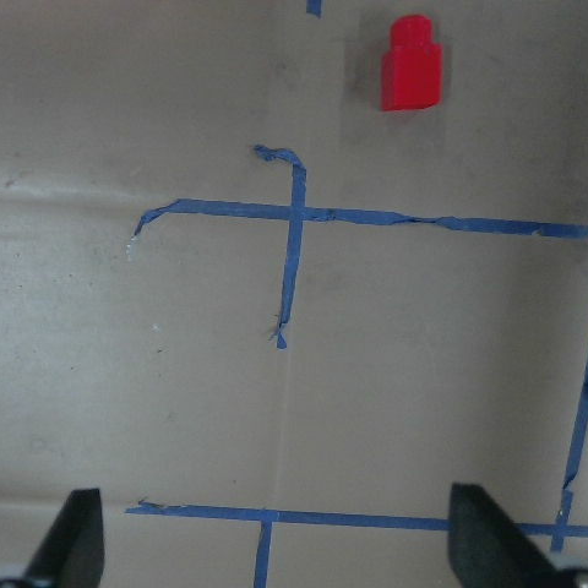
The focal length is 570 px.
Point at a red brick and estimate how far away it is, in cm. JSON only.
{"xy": [409, 64], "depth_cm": 37.0}
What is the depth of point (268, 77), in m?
0.398
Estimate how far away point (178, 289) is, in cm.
42.6
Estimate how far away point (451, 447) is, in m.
0.452
